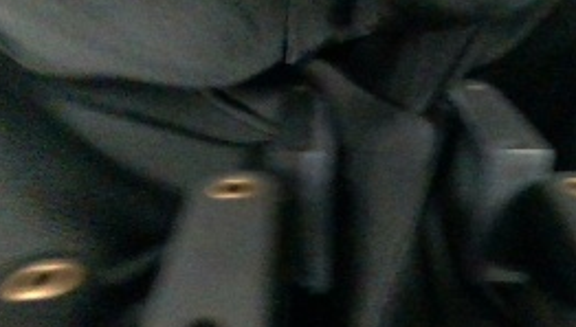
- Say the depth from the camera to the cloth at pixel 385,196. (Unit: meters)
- 0.084 meters
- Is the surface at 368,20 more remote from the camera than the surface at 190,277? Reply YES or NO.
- YES
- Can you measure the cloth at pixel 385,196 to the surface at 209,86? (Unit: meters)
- 0.038 meters
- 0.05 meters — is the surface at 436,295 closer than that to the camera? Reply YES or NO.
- NO
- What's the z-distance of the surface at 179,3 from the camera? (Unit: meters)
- 0.089 meters
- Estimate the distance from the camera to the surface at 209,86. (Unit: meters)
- 0.092 meters
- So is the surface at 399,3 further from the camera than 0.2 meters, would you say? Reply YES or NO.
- NO
